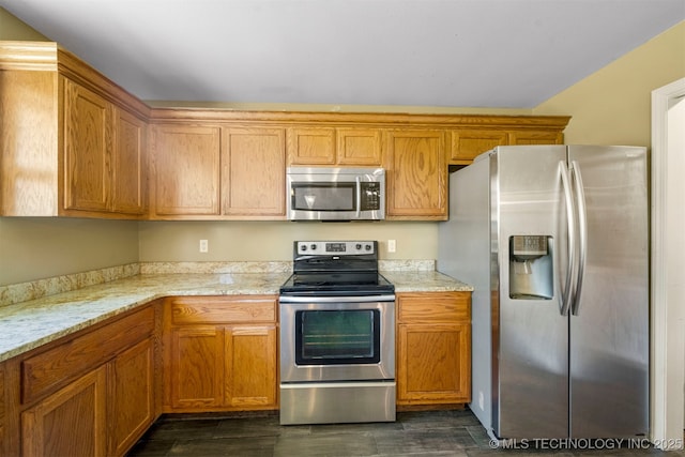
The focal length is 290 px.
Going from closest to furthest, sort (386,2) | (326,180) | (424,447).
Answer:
(386,2) → (424,447) → (326,180)

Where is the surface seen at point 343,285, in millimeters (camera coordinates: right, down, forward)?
(4, 418, 2154)

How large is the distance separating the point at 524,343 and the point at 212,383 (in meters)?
2.08

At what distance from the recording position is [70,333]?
1279 millimetres

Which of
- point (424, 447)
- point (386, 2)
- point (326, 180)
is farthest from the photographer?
point (326, 180)

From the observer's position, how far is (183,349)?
203 centimetres

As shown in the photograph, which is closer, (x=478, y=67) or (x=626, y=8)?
(x=626, y=8)

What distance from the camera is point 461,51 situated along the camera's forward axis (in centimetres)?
195

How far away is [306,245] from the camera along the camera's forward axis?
8.86 ft

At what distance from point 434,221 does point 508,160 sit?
3.29 feet

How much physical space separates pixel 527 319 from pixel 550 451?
85 cm

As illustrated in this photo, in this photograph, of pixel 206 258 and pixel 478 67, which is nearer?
pixel 478 67

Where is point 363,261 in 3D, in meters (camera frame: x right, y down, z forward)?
(0.20, 0.31, 2.74)

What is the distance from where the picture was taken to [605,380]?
180 centimetres

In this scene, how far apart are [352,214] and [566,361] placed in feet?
5.60

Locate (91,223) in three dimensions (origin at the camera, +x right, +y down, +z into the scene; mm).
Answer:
(-1879, -40, 2188)

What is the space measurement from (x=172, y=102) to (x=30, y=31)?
1015mm

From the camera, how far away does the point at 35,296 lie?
5.72ft

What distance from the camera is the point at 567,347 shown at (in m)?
1.79

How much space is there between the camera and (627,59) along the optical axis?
78.4 inches

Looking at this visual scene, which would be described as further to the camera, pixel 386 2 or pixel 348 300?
pixel 348 300

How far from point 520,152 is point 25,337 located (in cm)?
257

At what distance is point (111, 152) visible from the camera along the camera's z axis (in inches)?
77.0
